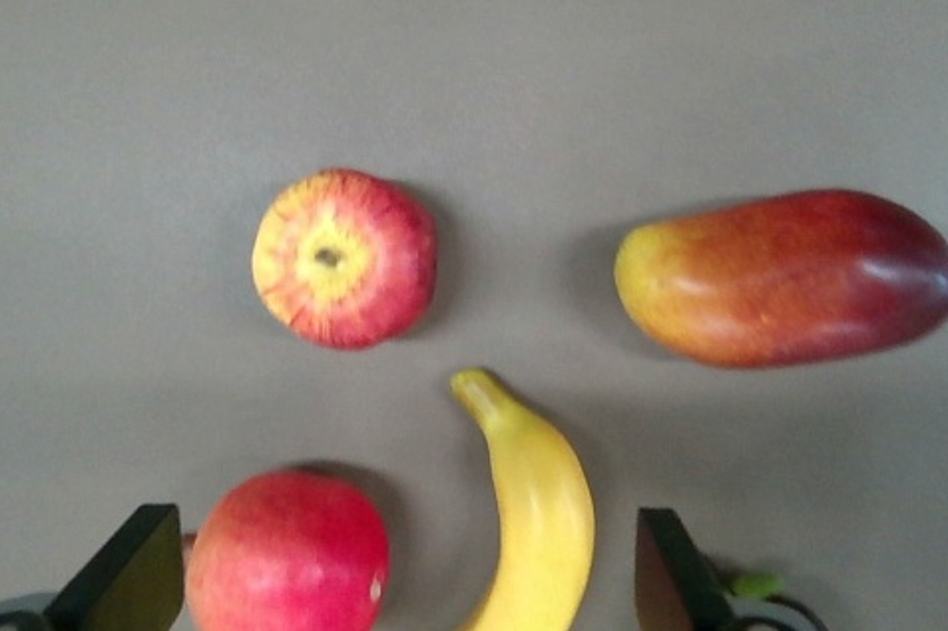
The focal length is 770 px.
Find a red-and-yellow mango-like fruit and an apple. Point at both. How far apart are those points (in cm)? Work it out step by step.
Red-and-yellow mango-like fruit: pixel (801, 275), depth ≈ 26.9 cm
Apple: pixel (345, 241), depth ≈ 28.3 cm
Gap in the image plane ≈ 16.2 cm
Depth gap = 28.3 - 26.9 = 1.4 cm
Straight-line distance = √(gap in the image plane² + depth gap²) = √(16.2² + 1.4²) = 16.3 cm
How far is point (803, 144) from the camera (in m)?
0.320
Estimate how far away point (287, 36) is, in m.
0.345
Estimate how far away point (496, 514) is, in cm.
34.1
